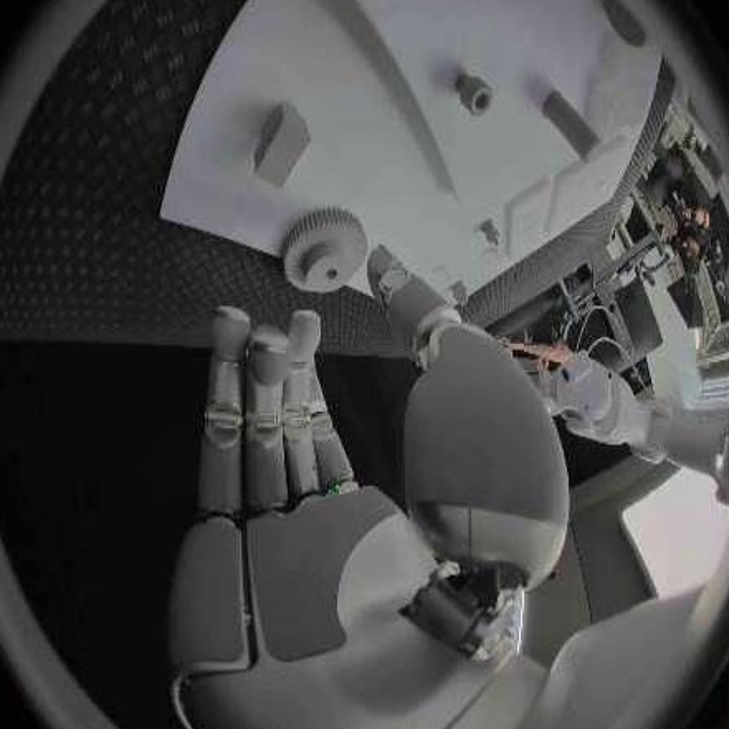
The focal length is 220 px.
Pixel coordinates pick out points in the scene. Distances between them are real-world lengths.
Please determine how far apart point (192, 194) and point (407, 214) are.
5.5 inches.

Distance, point (222, 252) to point (364, 202)?
3.8 inches.

Need depth of point (192, 194) from the camera.
3.0 inches.

Estimate the true distance between point (395, 233) and point (347, 253).
1.9 inches.

How far away does point (407, 214) sit from the point where this was shot?
5.9 inches.

